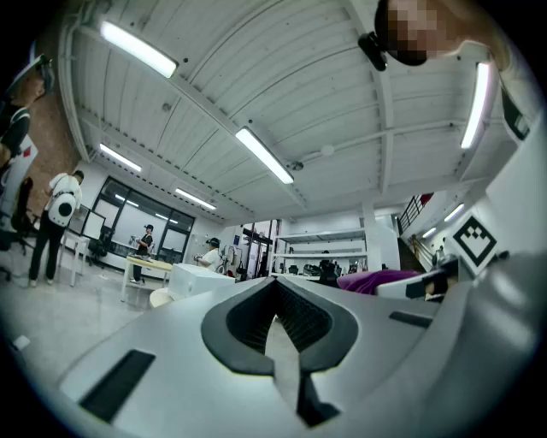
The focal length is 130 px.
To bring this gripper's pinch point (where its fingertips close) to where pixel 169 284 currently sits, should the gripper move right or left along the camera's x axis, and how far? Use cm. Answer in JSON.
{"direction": "left", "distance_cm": 83.7}

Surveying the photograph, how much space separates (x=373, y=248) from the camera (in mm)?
2027

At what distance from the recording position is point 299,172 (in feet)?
8.078

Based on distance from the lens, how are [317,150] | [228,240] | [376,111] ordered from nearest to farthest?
[376,111]
[317,150]
[228,240]

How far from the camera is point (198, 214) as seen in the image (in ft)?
15.331

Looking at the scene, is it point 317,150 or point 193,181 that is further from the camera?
point 193,181

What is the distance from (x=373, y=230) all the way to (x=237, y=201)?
3628mm

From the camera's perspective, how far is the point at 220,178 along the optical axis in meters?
2.888

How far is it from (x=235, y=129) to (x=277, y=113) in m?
0.627

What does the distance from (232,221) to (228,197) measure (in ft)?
5.527

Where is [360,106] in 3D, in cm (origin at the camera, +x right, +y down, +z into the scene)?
(108.4, -136.1, 114.4)

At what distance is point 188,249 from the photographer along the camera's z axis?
4.063 metres

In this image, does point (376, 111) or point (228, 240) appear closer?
point (376, 111)

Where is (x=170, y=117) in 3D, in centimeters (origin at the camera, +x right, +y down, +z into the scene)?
(-165.7, -156.5, 143.5)

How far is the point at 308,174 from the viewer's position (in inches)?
97.45

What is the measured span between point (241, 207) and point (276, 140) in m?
2.729

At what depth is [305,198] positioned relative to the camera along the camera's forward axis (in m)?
3.340

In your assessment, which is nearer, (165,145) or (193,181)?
(165,145)

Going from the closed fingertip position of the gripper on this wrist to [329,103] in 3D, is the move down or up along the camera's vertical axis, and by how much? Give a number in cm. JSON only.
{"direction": "up", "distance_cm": 142.8}

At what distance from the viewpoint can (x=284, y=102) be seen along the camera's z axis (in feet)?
4.266

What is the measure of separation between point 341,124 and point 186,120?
7.594ft

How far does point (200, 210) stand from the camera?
4.681 m

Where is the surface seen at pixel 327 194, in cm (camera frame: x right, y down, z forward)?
(133.7, -50.3, 303.3)

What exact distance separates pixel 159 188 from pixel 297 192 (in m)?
4.553

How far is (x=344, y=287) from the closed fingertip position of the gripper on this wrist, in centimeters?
13.4

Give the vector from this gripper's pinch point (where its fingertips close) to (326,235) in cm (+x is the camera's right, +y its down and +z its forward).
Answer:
(111.4, 38.6, 247.7)

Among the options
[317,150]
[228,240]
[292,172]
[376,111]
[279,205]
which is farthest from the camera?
[228,240]
